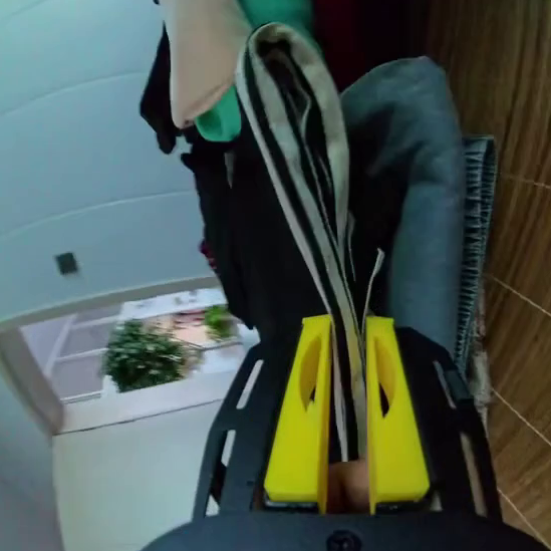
distant one of the spot at (480, 147), the spot at (293, 482) ... the spot at (480, 147)
camera-to-spot at (495, 167) distance ... 5.8 inches
the spot at (504, 176) depth from viewpoint ... 5.6 inches
